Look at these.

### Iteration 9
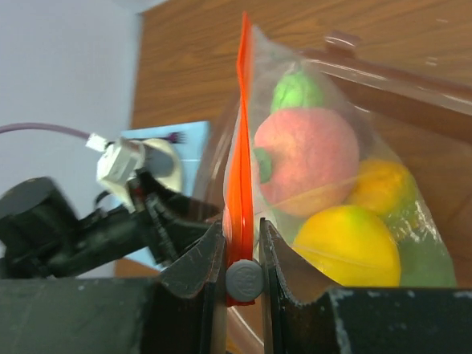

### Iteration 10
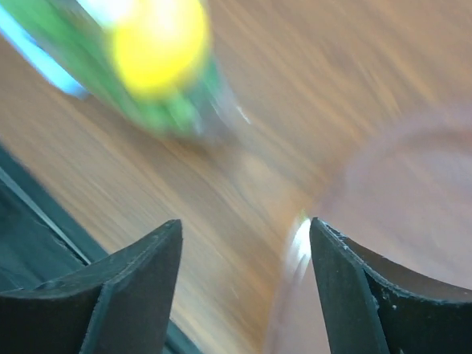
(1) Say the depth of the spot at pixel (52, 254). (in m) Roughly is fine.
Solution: It's 0.36 metres away.
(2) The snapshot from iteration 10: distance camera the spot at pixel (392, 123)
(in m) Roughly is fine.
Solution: The depth is 0.40 metres.
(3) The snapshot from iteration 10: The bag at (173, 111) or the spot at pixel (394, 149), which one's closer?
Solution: The bag at (173, 111), I think.
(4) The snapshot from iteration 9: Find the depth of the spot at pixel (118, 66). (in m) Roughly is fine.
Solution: It's 0.82 metres away.
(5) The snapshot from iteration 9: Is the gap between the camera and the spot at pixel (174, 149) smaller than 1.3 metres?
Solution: Yes
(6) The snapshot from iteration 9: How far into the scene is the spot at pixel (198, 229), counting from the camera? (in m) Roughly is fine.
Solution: It's about 0.37 metres away.
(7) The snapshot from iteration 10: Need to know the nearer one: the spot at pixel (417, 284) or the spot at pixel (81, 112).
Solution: Pretty sure it's the spot at pixel (417, 284).
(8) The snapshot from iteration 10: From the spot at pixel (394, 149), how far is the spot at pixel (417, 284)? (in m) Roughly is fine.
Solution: My estimate is 0.36 metres.
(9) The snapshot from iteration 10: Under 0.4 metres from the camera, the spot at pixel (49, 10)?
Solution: Yes
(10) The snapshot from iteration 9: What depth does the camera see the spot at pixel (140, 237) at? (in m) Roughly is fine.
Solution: The spot at pixel (140, 237) sits about 0.36 metres away.
